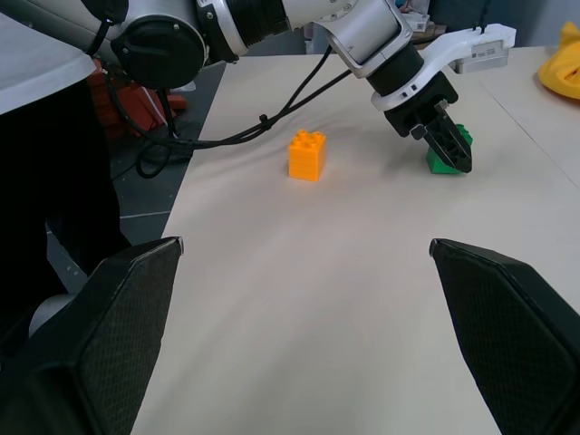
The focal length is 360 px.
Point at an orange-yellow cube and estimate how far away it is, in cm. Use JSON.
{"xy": [308, 156], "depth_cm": 33.6}
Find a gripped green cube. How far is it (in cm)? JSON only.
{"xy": [439, 167], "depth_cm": 34.6}
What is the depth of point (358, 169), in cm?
36.5
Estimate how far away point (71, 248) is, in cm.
81.2
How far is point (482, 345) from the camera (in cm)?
7.7
